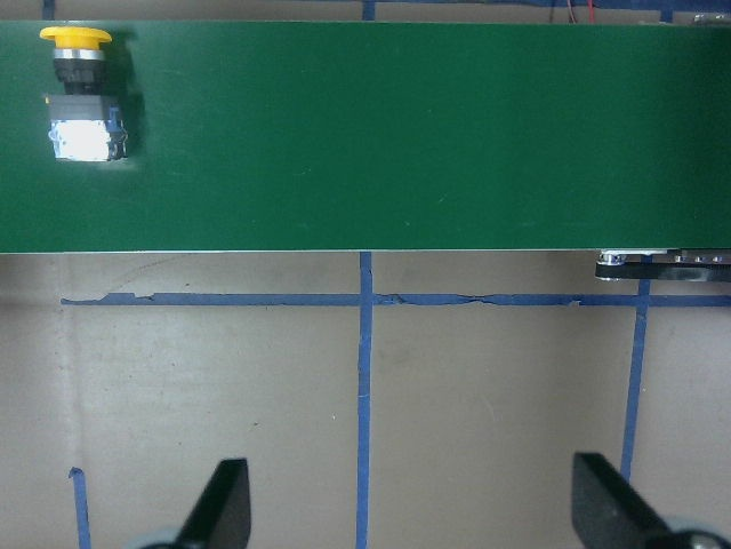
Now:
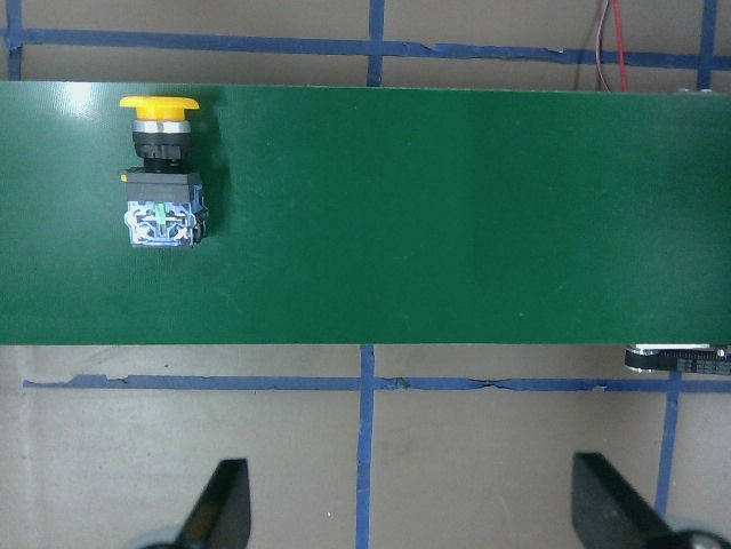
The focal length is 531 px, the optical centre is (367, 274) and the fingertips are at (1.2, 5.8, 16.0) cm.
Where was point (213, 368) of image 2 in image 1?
[228, 286]
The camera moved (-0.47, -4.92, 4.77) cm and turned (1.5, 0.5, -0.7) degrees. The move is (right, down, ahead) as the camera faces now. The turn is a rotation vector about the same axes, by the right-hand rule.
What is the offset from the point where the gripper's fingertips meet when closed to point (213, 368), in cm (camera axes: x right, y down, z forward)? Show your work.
Match in image 1: (228, 286)
Lens distortion: small
Without the rotation = (228, 286) rotated by (-1.5, -0.5, 0.7) degrees = (223, 298)
Shift in y = 298 − 368 = -70 px
Pixels from centre = 298 − 274 = 24 px
Depth = (focal length × move down − pixels from centre × move ahead) ÷ shift = (531 × (-4.92) − 24 × 4.77) ÷ (-70) = (-2612.52 − 114.48) ÷ (-70) = -2727 ÷ (-70) = 39.0 cm
Right of the camera = (x − centre x) × depth ÷ focal length = (213 − 367) × 39.0 ÷ 531 = -11.3 cm
Down from the camera = (y − centre y) × depth ÷ focal length = (368 − 274) × 39.0 ÷ 531 = 6.9 cm
From the fingertips = (right, down, depth) − fingertips = (-11.3, 6.9, 39.0) − (1.2, 5.8, 16.0) = (-12.5, 1.1, 23.0) cm
Between the fingers? no
